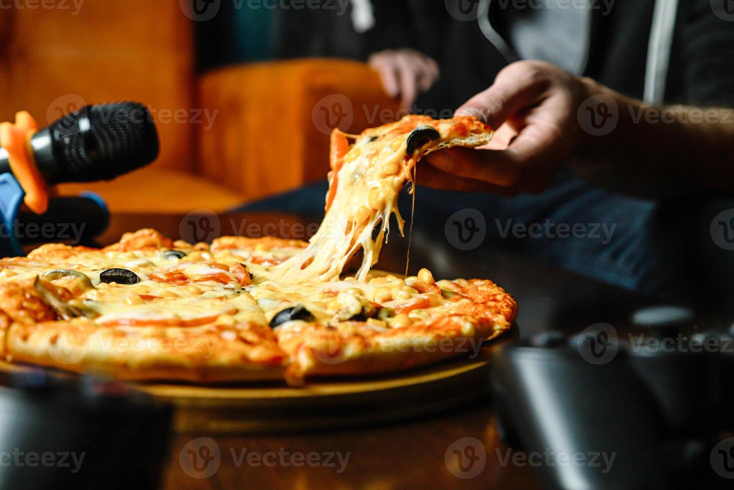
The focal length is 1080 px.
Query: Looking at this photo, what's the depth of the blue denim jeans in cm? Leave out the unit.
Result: 97.3
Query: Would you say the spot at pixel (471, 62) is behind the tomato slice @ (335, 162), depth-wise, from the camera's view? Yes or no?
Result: yes
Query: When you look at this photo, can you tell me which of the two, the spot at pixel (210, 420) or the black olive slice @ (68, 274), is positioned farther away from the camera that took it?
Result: black olive slice @ (68, 274)
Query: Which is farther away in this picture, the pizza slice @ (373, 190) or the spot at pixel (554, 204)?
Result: spot at pixel (554, 204)
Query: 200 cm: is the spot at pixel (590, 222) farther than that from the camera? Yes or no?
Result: no
